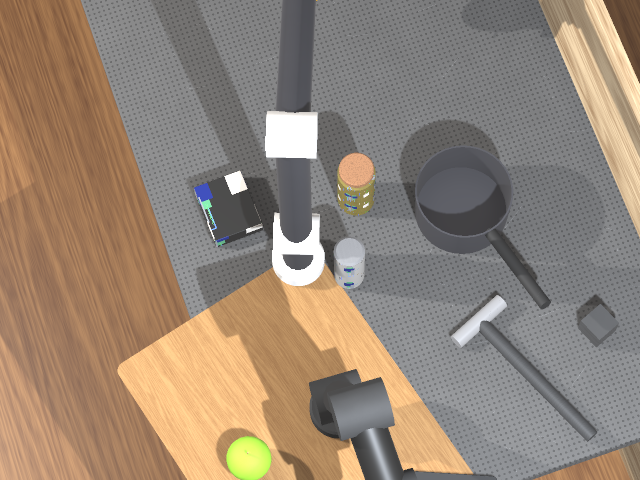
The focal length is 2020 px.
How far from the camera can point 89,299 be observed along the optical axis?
4443mm

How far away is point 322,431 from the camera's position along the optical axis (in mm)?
3438

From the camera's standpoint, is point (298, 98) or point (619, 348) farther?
point (619, 348)

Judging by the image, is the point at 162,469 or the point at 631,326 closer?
the point at 631,326

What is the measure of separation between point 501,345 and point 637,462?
824 millimetres

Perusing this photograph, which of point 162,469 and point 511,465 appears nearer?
point 511,465

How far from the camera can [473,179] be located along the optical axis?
3603 mm

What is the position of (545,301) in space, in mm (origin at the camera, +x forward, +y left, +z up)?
(3401, -379, -103)

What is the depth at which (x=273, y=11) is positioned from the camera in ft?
12.21

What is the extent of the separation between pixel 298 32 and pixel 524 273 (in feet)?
1.99

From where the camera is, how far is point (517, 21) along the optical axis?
3.71 meters

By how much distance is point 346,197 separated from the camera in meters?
3.51

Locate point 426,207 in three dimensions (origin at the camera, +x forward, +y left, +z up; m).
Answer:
(3.587, -0.189, 0.058)

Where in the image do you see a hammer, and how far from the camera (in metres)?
[520, 363], 3.470 metres

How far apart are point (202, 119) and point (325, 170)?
0.24 m

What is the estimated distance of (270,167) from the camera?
3.62 m

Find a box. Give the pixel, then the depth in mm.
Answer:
(228, 208), 3557 mm

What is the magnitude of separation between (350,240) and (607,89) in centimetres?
50.9

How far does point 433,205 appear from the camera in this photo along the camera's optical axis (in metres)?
3.59
